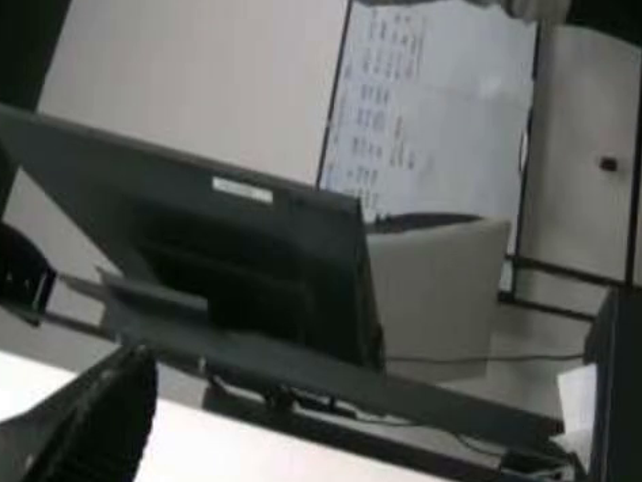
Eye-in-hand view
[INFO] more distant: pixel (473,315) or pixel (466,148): Pixel (466,148).
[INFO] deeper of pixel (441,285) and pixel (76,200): Pixel (441,285).
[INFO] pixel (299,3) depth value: 3.59 m.
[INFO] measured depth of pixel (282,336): 1.12 m.
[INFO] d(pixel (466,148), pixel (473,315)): 1.30 m.
